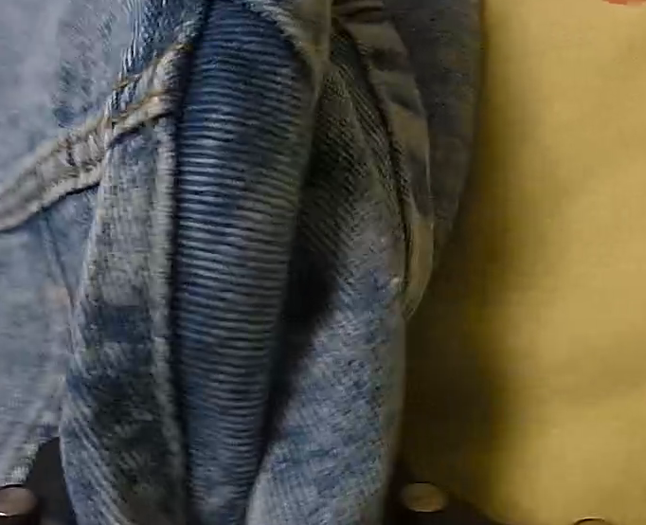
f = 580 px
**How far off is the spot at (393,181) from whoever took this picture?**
I'd estimate 96 millimetres.

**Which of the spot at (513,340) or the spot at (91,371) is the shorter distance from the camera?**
It's the spot at (91,371).

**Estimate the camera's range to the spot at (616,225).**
Close to 99 millimetres.

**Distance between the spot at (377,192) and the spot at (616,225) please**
It's about 48 millimetres.

